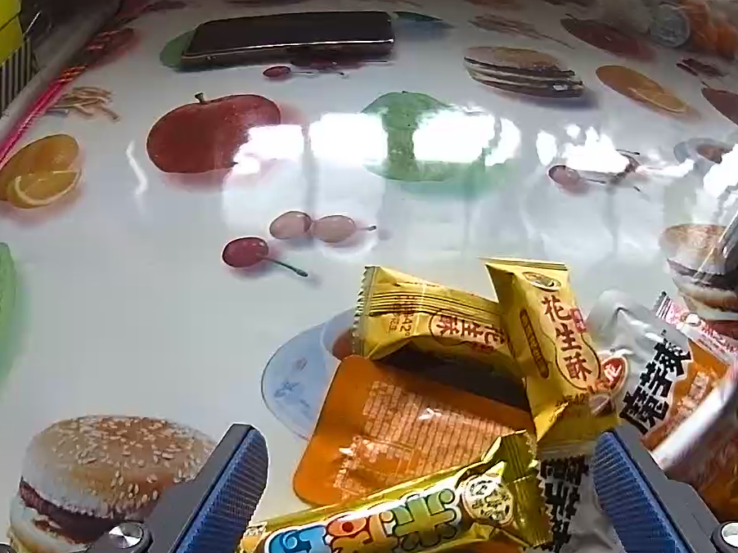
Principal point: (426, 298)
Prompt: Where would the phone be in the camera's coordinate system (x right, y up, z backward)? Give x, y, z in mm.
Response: (-47, 203, -342)

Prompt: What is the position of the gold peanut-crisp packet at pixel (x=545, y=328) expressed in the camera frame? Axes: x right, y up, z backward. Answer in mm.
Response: (40, -9, -164)

